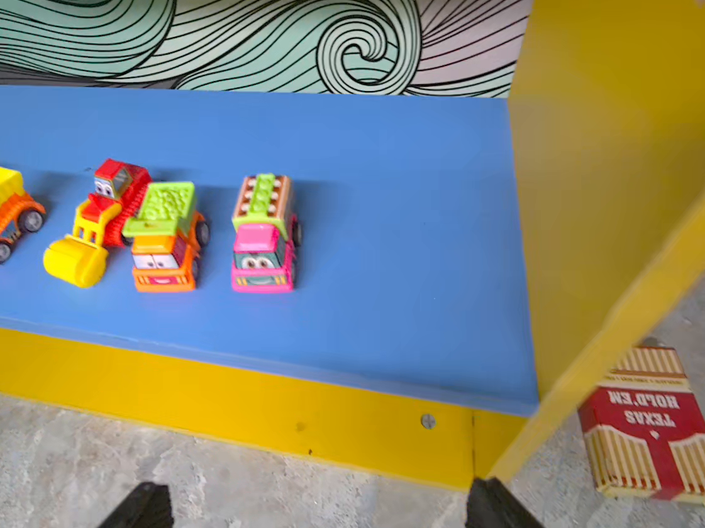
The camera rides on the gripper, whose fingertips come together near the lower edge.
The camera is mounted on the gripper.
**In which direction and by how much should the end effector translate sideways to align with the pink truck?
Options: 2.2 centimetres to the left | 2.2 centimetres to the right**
2.2 centimetres to the left

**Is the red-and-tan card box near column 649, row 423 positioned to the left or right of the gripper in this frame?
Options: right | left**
right

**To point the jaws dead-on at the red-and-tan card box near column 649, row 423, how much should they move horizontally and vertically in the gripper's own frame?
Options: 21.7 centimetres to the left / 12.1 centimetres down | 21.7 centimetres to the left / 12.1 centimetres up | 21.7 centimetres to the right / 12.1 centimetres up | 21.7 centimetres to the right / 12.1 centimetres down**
21.7 centimetres to the right / 12.1 centimetres down

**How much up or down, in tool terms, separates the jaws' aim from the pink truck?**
0.8 centimetres up

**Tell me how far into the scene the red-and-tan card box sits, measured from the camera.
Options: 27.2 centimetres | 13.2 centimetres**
27.2 centimetres

